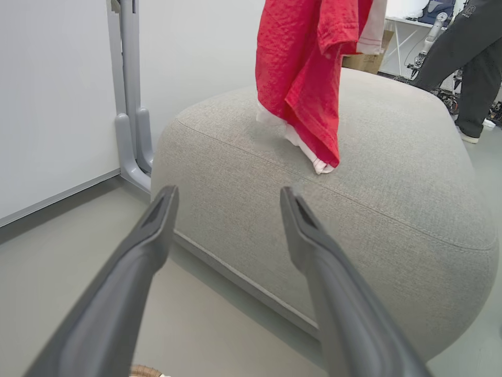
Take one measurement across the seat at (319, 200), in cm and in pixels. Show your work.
Physical size ≈ 52.2 cm
Opposite edges: (153, 166), (497, 237)
Size in the image = √((497 - 153)² + (237 - 166)²) = 351 px
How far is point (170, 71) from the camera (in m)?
0.740
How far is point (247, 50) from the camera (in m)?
1.014
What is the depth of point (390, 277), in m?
0.309
